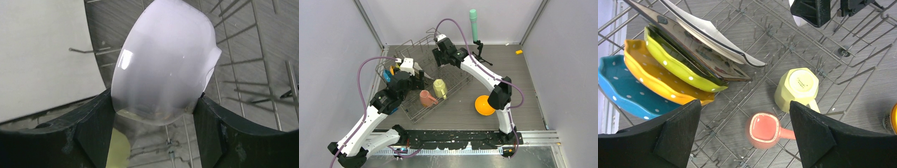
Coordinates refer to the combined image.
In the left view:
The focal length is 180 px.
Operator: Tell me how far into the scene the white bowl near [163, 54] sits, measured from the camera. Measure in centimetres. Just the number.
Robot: 11.0
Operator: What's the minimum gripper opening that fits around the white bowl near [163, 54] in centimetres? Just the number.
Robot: 6.0
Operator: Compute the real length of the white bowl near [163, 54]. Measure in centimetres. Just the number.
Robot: 8.9
